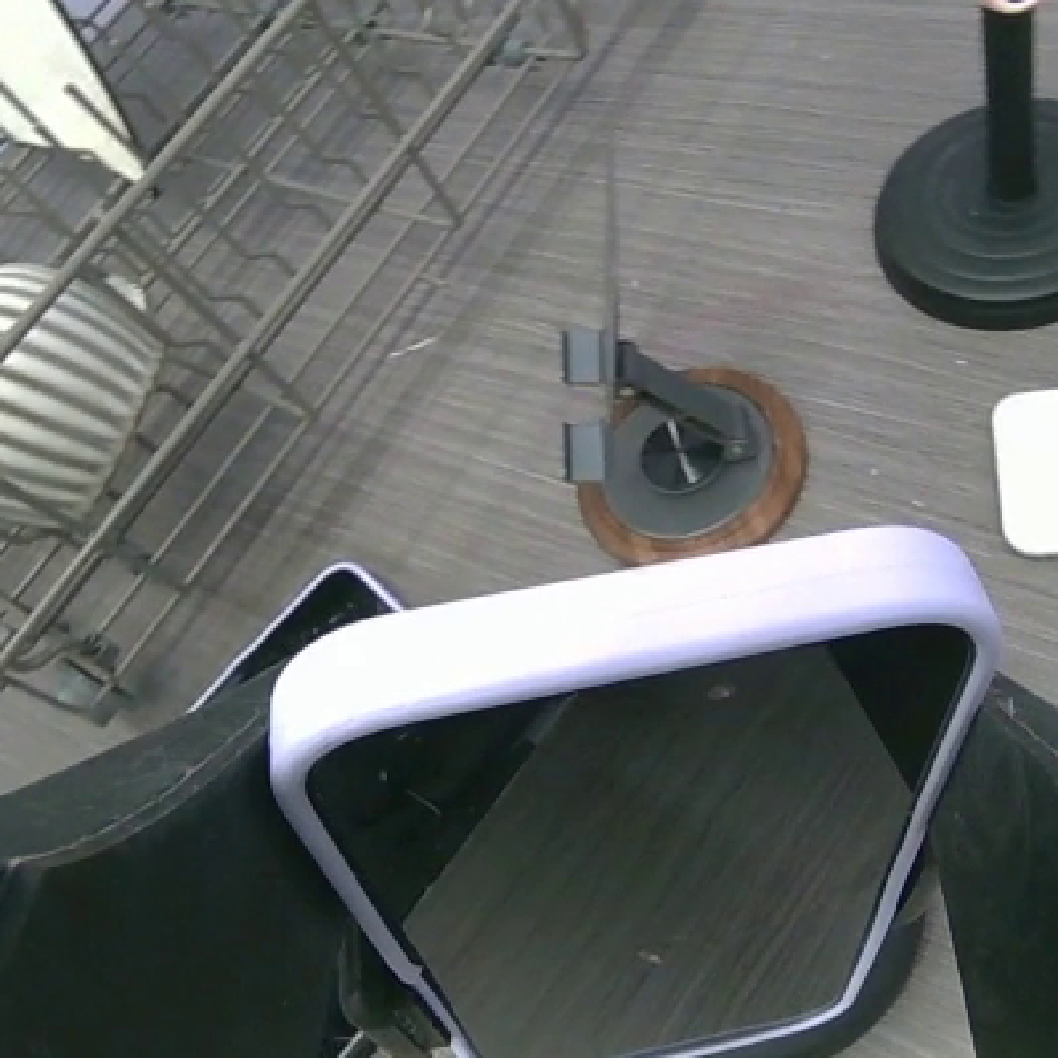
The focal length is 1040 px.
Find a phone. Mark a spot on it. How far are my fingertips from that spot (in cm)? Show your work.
Where the fingertips would meet: at (647, 662), depth ≈ 14.9 cm
Phone: at (619, 815), depth ≈ 11.6 cm
Ahead = object depth - fingertip depth = 11.6 - 14.9 = -3.3 cm
Right of the fingertips ≈ -0.3 cm
Down from the fingertips ≈ 1.3 cm
Straight-line distance = √(ahead² + right² + down²) = √((-3.3)² + (-0.3)² + 1.3²) = 3.6 cm
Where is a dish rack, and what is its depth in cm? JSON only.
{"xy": [306, 178], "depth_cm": 57.5}
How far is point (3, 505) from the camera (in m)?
0.386
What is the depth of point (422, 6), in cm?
59.7
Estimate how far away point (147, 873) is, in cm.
7.9
